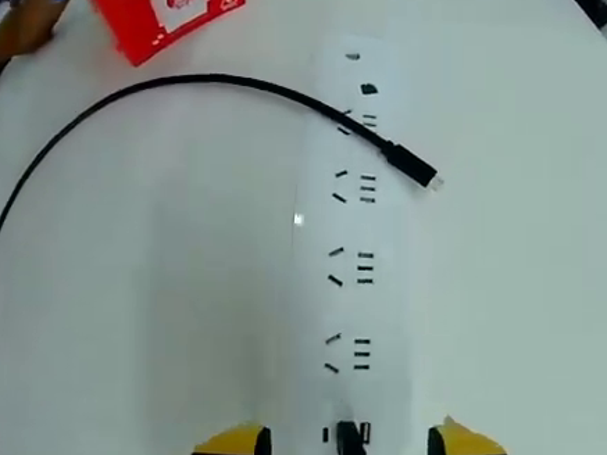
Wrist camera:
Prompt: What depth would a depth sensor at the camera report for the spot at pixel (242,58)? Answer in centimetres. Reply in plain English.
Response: Maybe 17.8 centimeters.

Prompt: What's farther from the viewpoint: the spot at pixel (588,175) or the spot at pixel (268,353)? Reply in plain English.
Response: It's the spot at pixel (588,175).

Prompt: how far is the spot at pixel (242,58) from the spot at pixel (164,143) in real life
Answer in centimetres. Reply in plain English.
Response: 7.8 centimeters or so.

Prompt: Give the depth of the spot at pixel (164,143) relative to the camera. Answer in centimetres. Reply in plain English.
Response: The depth is 16.0 centimeters.

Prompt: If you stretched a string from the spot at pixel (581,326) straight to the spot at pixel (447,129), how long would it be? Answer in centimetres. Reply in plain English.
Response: The distance is about 17.0 centimeters.

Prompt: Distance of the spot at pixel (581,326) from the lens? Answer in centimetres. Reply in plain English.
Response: Roughly 12.9 centimeters from the viewpoint.

